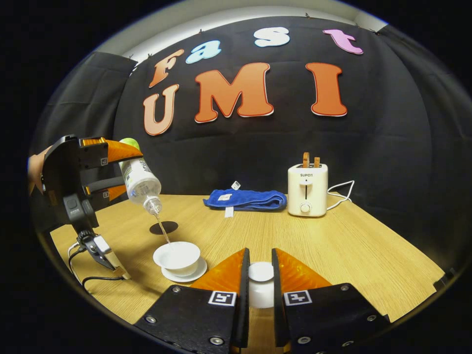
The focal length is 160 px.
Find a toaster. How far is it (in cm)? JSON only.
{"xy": [307, 191], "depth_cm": 43.1}
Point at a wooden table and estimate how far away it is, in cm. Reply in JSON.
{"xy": [336, 246], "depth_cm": 27.8}
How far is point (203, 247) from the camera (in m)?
0.315
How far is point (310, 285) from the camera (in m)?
0.083
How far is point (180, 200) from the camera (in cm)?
72.4
